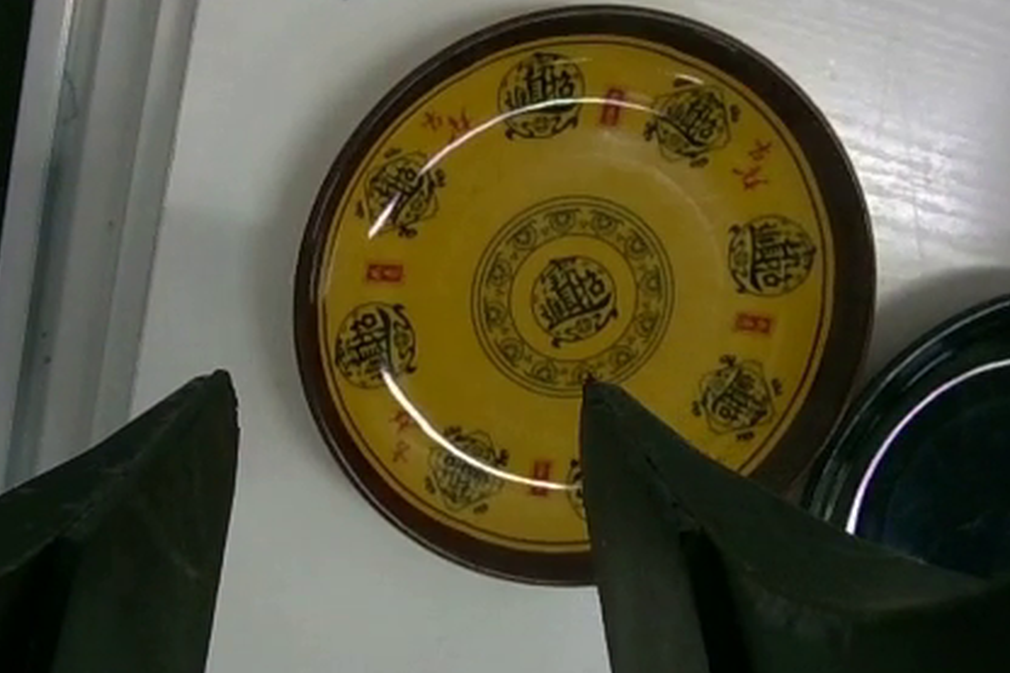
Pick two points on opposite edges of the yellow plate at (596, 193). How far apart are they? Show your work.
Real span ≈ 15.0 cm
Edge pixels: (309, 402), (851, 169)
Span in the image = √((851 − 309)² + (402 − 169)²) = 590 px
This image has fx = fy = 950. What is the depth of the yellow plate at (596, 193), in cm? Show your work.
Distance = focal length × real span / span in the image = 950 × 15.0 / 590 = 24.2 cm
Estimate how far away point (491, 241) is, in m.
0.25
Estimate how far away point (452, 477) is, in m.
0.25
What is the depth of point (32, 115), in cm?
27.2
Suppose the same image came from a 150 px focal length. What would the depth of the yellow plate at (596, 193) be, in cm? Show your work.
Distance = focal length × real span / span in the image = 150 × 15.0 / 590 = 3.8 cm
